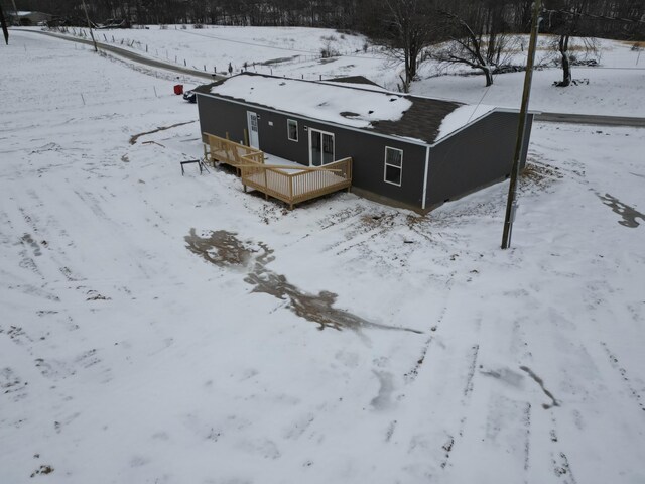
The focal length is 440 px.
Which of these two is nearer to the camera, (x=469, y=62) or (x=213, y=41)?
(x=469, y=62)

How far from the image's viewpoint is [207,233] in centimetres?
1387

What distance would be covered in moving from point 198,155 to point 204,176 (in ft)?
10.2

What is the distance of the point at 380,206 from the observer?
1562cm

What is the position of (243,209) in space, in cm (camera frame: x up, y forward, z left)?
(114, 1552, 276)

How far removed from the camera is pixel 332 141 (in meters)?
17.0

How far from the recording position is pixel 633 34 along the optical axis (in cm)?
5100

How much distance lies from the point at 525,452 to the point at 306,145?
1384cm

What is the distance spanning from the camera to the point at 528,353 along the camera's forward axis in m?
8.76

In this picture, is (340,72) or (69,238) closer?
(69,238)

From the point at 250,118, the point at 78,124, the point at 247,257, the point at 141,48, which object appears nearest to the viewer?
the point at 247,257

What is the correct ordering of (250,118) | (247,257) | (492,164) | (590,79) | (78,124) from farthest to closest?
(590,79), (78,124), (250,118), (492,164), (247,257)

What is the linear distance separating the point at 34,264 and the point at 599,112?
32058 millimetres

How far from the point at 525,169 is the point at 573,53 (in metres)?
31.2

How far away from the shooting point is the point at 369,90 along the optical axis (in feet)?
60.8

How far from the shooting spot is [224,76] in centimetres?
4619

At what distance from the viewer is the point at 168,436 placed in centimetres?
705

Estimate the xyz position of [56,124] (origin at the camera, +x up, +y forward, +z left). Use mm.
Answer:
(7025, 26594, 15890)

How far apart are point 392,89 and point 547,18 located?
107 feet

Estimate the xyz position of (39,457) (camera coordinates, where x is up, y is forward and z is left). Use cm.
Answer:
(-324, 669, 425)

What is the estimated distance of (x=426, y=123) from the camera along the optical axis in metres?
15.1

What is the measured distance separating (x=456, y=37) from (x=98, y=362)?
35.1 m

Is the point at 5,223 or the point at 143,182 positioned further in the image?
the point at 143,182
